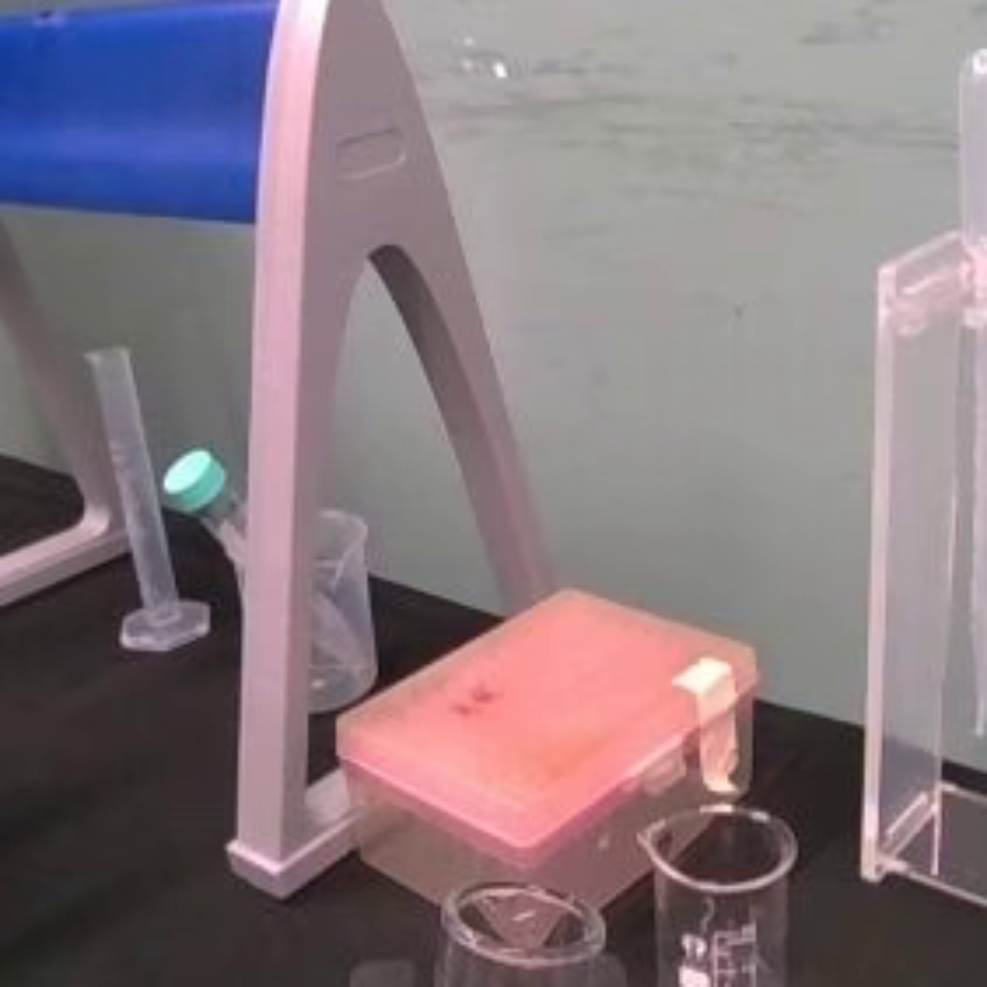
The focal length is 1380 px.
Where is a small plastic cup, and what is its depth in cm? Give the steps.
Location: (722, 862)
Endpoints: (656, 918), (785, 918)
Size in pixels = 785 - 656 = 129 px
Real size: about 3.4 cm
Depth = focal length * real size / size in pixels = 1380 * 3.4 / 129 = 36.4 cm
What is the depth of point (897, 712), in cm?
41.0
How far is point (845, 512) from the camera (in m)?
0.77
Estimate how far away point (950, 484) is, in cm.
38.9
